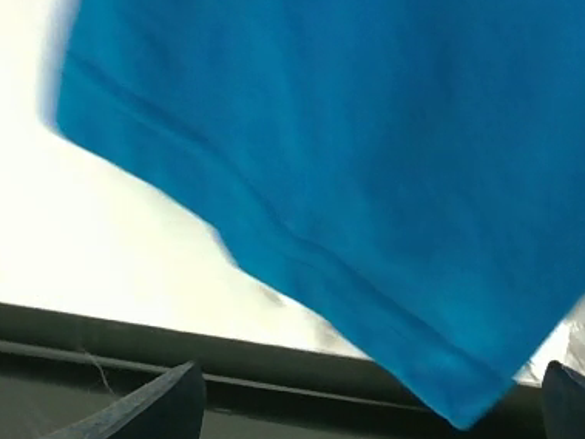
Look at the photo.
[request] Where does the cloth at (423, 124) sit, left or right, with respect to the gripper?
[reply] right
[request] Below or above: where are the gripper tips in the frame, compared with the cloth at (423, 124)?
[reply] below
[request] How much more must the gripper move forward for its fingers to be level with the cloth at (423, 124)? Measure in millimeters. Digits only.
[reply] 57
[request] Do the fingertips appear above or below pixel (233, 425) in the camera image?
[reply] above
